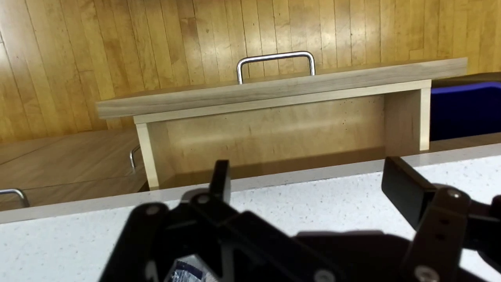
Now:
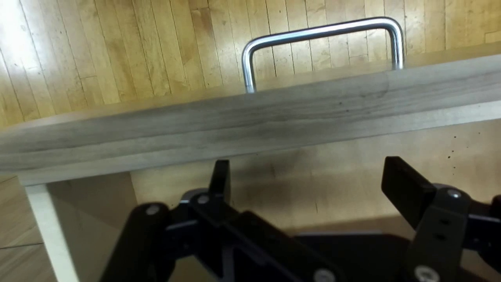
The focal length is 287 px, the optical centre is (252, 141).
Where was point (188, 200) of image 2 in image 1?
on the gripper
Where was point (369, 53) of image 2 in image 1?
[323, 62]
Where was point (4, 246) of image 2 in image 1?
[71, 182]
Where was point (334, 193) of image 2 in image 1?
[283, 143]
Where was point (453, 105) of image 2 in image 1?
[322, 91]
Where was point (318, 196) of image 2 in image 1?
[275, 145]
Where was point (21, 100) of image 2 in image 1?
[21, 88]
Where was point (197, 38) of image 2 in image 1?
[184, 43]
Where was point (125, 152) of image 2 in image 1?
[190, 107]
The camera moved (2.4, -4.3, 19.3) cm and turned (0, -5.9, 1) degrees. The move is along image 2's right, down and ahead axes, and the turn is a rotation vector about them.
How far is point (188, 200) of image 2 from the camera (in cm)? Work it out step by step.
In image 1: it moves with the camera, so can't triangulate
Estimated depth ≈ 11.6 cm
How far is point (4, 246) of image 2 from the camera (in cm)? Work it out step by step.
In image 1: (71, 182)
Lens distortion: small
With the camera's turn undone = (71, 182) rotated by (0, 5.9, -1) degrees = (111, 182)
Disparity in x = 111 - 4 = 107 px
Pixels from centre = 111 - 252 = -141 px
Depth = (focal length × move right - pixels from centre × move ahead) / disparity = (287 × 2.4 - (-141) × 19.3) / 107 = (688.8 - (-2721.3)) / 107 = 3410.1 / 107 = 31.9 cm
